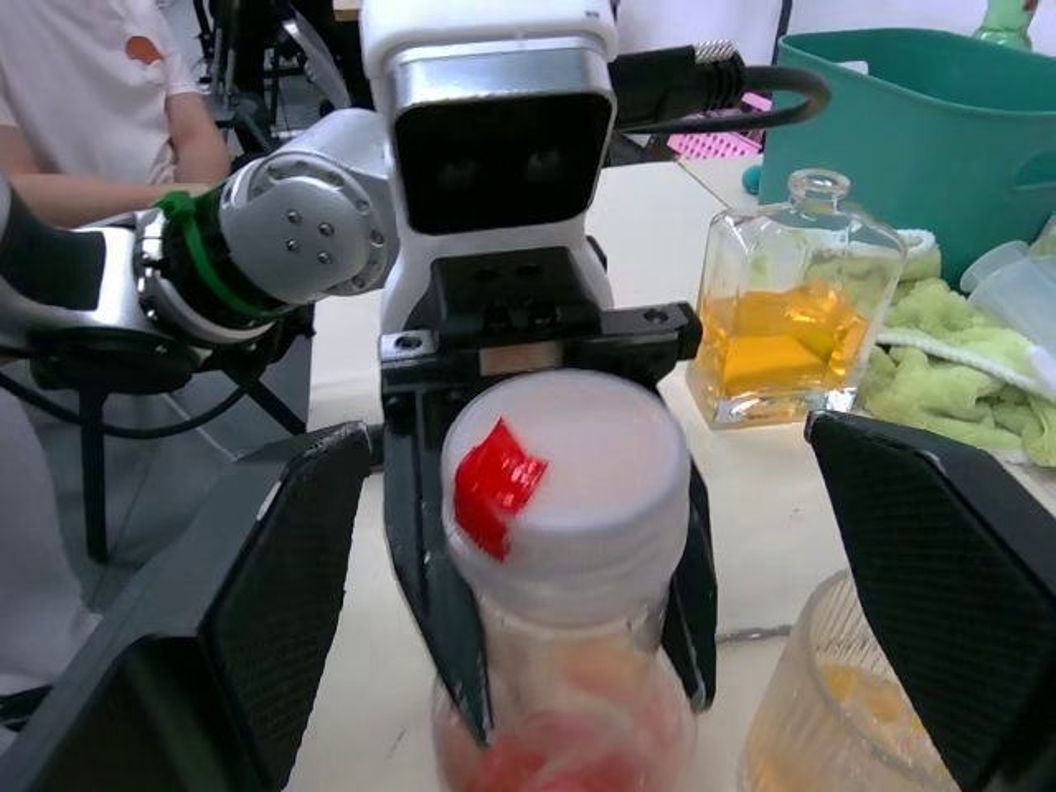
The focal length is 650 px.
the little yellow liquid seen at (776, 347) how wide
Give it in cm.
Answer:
9.7cm.
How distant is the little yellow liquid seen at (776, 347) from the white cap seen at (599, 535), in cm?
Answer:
30.3cm.
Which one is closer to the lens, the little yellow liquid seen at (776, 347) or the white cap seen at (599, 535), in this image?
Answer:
The white cap.
